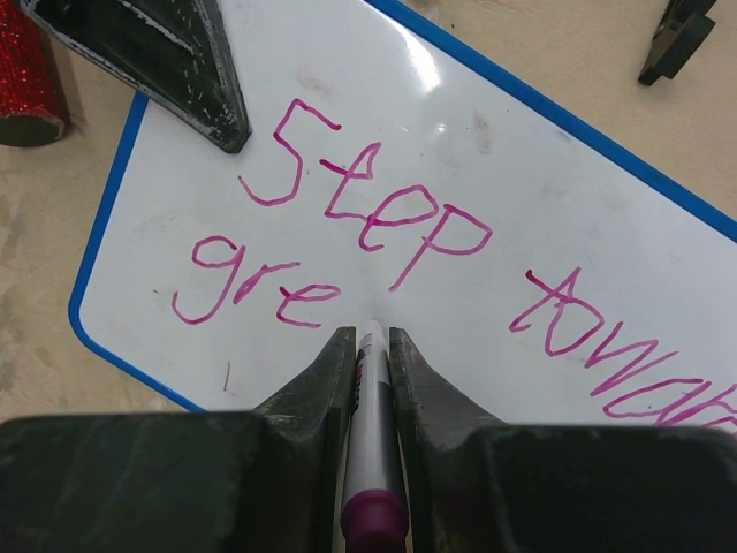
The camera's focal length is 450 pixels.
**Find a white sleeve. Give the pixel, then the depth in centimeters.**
white sleeve not found

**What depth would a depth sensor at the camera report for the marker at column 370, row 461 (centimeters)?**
8.5 centimeters

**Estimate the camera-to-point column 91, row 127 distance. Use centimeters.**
26.8 centimeters

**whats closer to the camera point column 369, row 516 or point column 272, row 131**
point column 369, row 516

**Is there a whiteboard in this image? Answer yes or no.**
yes

